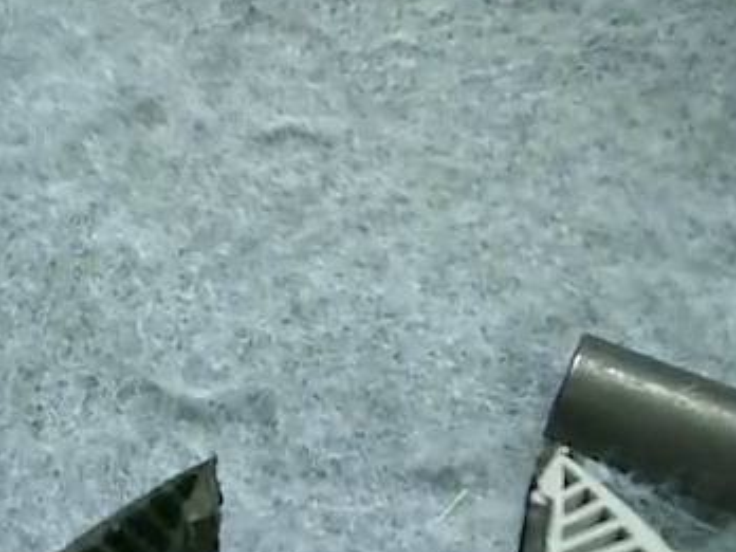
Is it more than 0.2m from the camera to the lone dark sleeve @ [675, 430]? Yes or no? no
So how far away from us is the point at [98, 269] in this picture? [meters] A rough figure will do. 0.18m
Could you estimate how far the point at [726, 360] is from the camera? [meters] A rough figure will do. 0.16m
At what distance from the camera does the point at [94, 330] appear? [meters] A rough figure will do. 0.17m
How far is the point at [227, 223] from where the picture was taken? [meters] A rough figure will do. 0.18m
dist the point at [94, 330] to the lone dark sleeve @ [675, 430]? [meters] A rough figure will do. 0.10m
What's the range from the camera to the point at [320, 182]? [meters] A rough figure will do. 0.18m
